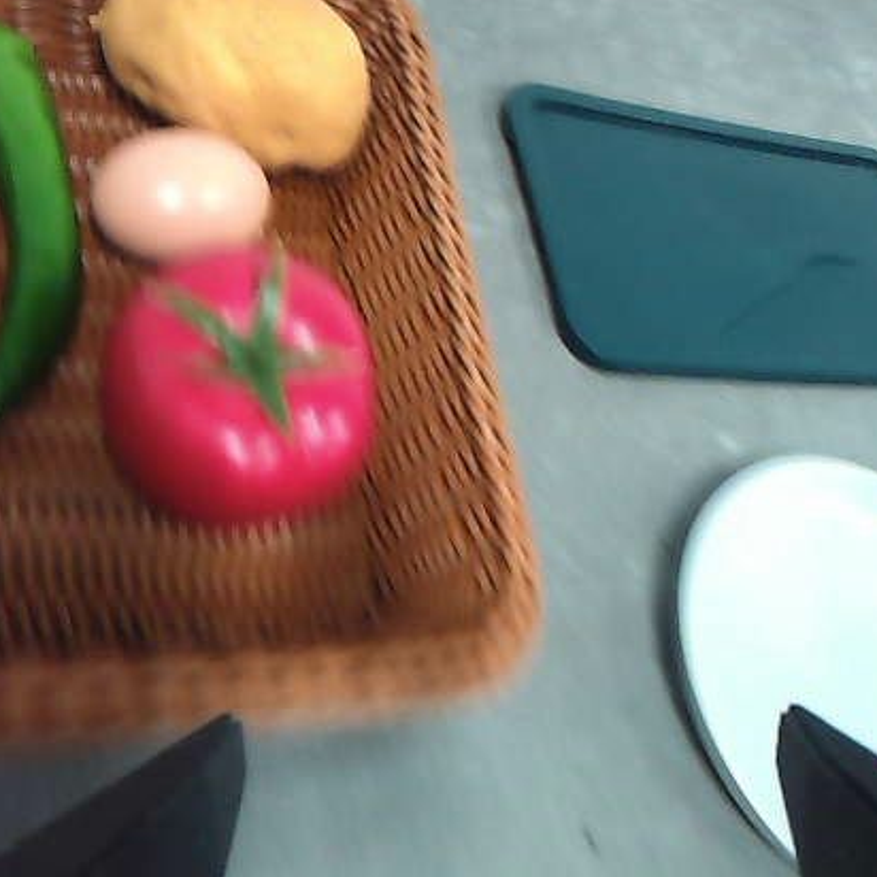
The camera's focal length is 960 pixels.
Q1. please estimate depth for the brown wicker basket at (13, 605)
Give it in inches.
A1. about 11.1 inches

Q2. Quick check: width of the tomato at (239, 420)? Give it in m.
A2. about 0.077 meters

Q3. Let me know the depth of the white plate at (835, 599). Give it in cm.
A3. about 41.7 centimeters

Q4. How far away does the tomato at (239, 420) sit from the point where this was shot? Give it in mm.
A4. about 267 millimeters

